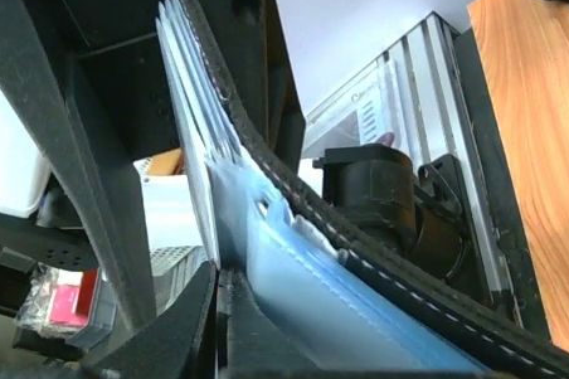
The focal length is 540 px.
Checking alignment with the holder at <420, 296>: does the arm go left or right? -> My answer: right.
